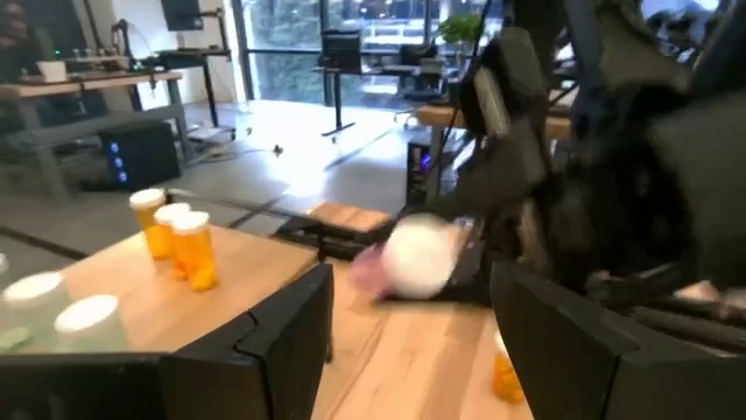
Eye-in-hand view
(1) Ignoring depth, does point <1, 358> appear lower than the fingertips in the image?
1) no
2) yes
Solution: 2)
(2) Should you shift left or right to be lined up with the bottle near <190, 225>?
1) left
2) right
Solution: 1)
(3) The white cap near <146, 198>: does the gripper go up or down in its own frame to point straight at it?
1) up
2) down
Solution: 2)
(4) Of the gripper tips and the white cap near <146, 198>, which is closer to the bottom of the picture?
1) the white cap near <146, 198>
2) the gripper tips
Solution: 2)
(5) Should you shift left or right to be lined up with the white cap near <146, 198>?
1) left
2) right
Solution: 1)
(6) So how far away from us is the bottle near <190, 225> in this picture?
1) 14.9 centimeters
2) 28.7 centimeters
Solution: 2)
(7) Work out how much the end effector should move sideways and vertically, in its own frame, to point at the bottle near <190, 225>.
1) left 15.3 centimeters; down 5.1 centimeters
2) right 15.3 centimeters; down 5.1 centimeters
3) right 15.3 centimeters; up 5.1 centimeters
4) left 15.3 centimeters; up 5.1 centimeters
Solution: 1)
